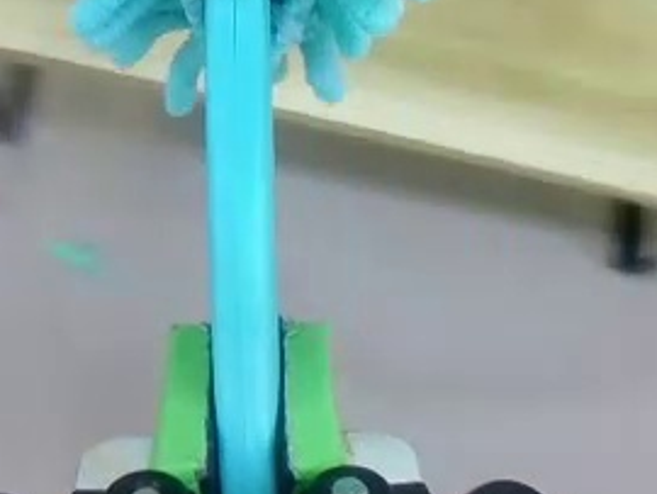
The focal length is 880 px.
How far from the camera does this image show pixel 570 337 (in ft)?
1.834

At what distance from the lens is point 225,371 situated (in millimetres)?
127

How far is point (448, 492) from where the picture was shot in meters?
0.529

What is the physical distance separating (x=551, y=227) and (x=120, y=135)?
280 millimetres

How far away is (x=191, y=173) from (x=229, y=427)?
1.347 feet

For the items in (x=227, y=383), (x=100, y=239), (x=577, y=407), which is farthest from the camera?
(x=577, y=407)

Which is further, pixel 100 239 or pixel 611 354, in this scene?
pixel 611 354

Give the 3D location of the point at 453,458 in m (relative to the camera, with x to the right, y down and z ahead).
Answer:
(0.078, 0.131, 0.533)

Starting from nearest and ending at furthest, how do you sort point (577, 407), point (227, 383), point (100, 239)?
point (227, 383) < point (100, 239) < point (577, 407)

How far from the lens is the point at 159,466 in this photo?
114 millimetres

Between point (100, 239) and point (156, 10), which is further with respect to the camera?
point (100, 239)

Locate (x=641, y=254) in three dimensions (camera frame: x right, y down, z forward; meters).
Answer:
(0.212, 0.008, 0.577)

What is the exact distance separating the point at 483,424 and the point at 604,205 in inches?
6.58

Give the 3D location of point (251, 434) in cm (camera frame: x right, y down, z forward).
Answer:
(-1.1, 2.7, 12.7)

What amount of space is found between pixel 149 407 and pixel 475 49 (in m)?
0.272

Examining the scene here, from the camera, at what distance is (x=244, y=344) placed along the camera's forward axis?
0.127 m

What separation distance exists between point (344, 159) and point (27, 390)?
0.775 feet

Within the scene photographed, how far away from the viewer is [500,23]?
1.322 ft

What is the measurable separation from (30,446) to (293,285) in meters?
0.182

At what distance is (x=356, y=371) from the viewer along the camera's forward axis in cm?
52.9

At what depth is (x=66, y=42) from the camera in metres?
0.357

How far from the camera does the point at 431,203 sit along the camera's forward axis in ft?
1.813

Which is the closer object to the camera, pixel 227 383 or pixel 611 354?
pixel 227 383
